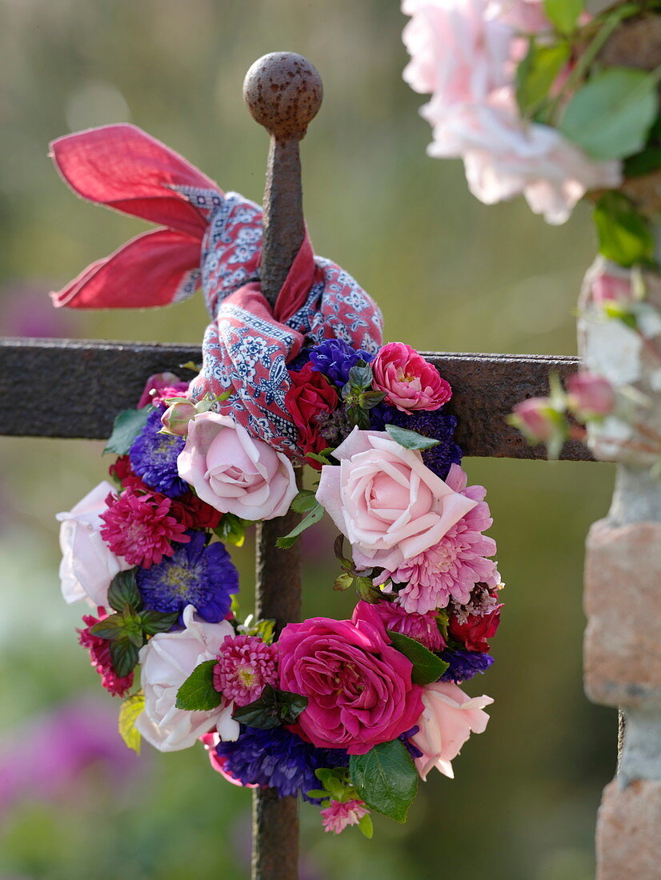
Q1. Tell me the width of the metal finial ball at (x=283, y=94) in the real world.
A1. 43 millimeters

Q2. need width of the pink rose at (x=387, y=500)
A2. 69 millimeters

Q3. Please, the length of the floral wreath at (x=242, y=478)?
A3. 402 millimeters

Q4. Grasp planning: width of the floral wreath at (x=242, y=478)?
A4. 228 millimeters

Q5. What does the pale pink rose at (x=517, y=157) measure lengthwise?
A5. 90 millimeters

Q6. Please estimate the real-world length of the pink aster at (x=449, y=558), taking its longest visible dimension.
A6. 74 millimeters

